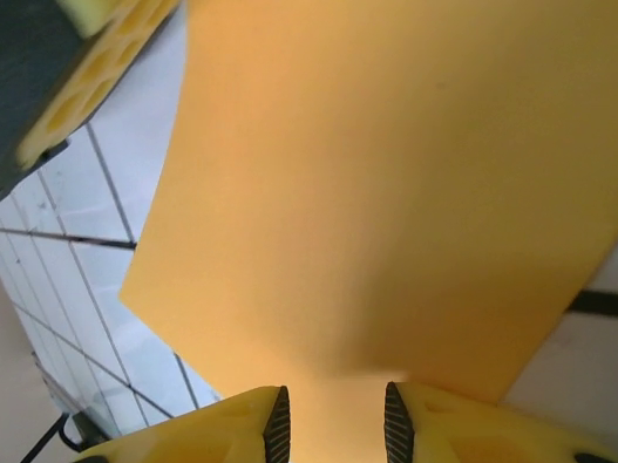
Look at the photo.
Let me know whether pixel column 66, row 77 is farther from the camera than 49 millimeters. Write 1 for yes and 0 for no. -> 1
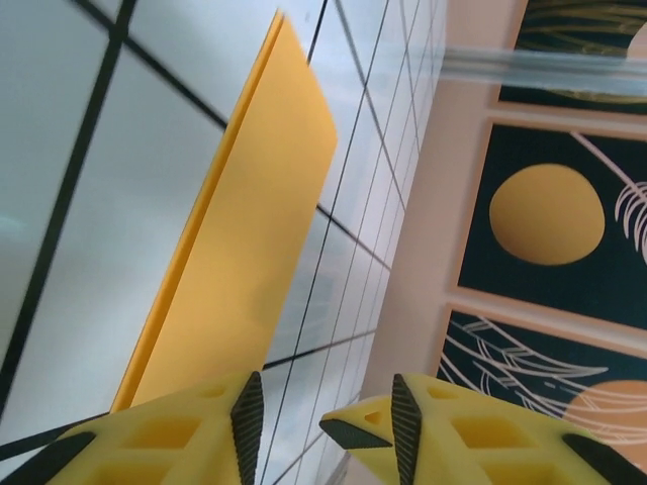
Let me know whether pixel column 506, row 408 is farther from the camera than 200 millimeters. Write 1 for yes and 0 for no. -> 0
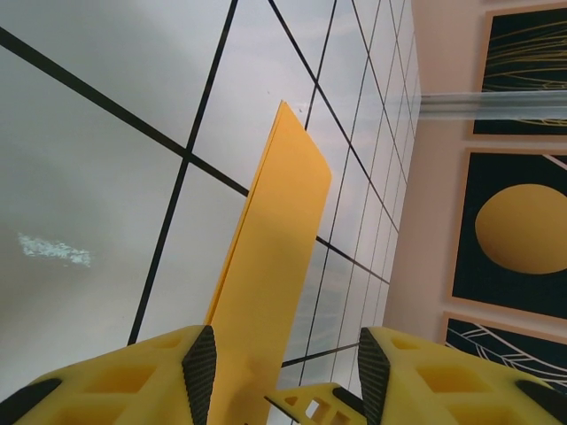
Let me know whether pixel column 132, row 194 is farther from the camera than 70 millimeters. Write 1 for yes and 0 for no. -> 1
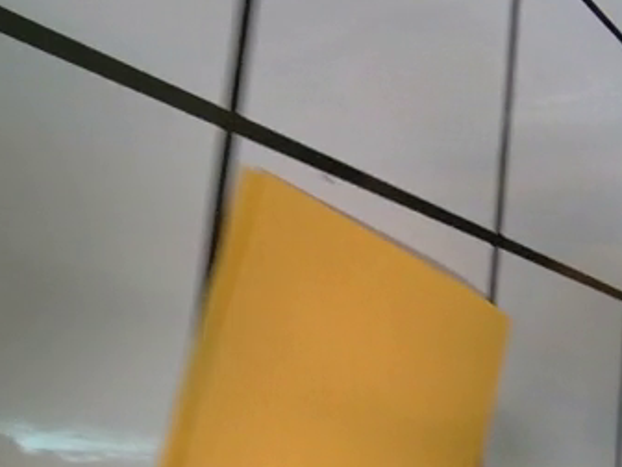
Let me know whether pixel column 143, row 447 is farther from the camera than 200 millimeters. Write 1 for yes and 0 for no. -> 0
